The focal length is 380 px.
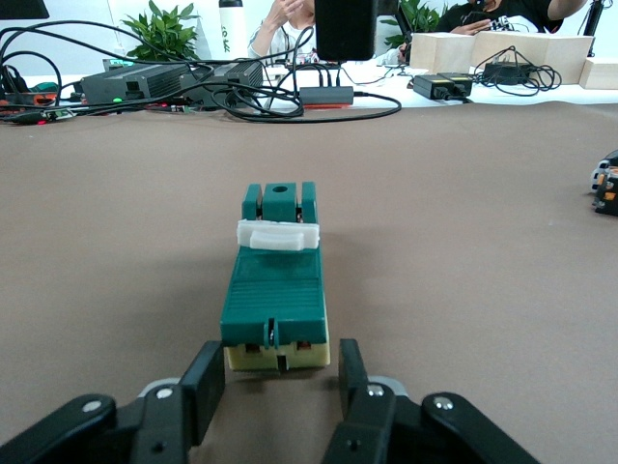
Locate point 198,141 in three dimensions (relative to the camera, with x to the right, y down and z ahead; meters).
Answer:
(-0.145, -0.121, 0.478)

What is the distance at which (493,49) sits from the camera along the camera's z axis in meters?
0.907

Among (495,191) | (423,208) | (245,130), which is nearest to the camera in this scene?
(423,208)

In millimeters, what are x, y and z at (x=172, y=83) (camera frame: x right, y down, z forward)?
(-265, -290, 707)

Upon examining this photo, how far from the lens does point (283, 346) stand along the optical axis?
154mm

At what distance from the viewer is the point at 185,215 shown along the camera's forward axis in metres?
0.297

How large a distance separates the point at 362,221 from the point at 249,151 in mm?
211

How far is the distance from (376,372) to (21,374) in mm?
157

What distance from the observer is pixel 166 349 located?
175mm

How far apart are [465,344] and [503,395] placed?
0.091 ft

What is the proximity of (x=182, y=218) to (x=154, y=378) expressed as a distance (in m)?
0.155

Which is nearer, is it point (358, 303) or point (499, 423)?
point (499, 423)

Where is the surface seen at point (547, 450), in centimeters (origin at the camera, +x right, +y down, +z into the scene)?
(8.3, 7.5, 13.0)

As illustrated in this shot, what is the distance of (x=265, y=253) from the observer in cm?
19.0

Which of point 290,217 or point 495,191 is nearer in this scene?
point 290,217

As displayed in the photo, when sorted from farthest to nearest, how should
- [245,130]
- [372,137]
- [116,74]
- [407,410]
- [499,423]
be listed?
1. [116,74]
2. [245,130]
3. [372,137]
4. [499,423]
5. [407,410]

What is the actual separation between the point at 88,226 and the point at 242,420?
8.58 inches

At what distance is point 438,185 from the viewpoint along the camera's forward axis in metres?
0.335

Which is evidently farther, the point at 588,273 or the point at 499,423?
the point at 588,273

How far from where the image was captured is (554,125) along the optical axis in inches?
19.66

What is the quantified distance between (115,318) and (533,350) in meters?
0.206

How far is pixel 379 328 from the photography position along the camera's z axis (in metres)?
0.184

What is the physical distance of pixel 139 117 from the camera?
604 millimetres
